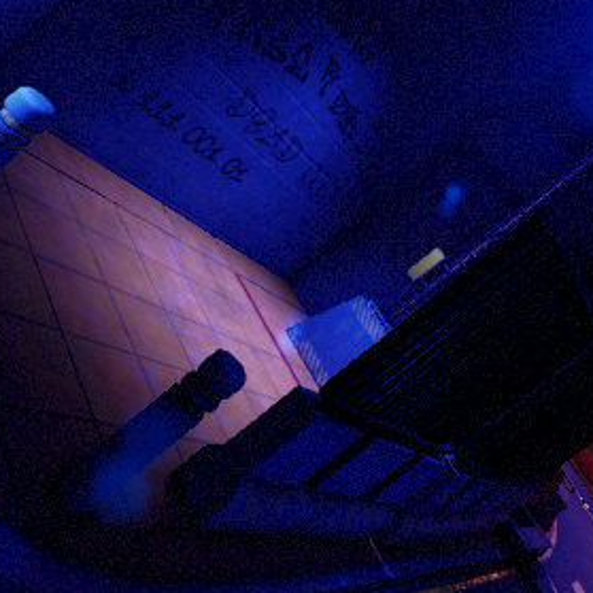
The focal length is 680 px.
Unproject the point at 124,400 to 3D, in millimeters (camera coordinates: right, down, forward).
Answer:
(-1065, 650, 4599)

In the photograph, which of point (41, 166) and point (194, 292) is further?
point (194, 292)

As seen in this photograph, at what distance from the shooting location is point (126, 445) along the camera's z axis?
3.40m

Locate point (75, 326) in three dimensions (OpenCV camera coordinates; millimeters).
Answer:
(-1413, 176, 4727)

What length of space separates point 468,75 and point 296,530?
20.6 feet

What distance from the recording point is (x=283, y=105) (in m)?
7.67

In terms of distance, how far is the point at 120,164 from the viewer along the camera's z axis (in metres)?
7.33

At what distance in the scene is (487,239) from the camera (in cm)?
814

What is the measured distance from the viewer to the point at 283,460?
4.28 m

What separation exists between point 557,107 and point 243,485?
7.85m

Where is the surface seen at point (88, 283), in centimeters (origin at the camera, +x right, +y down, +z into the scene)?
(-149, -12, 527)

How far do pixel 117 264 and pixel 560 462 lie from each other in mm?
7544

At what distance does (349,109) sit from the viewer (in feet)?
26.8

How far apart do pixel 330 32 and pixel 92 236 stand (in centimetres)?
335

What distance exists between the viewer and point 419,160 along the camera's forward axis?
9.61m

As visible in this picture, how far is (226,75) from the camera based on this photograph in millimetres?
7017

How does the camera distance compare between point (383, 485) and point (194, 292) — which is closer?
point (383, 485)

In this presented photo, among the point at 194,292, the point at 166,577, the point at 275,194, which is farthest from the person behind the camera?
the point at 275,194

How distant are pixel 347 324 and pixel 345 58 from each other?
313cm

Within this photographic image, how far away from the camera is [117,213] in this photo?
6.69 meters

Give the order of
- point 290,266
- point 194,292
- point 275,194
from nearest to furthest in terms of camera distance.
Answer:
point 194,292
point 275,194
point 290,266

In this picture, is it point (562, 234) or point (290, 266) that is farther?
point (290, 266)

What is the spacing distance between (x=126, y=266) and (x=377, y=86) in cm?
392
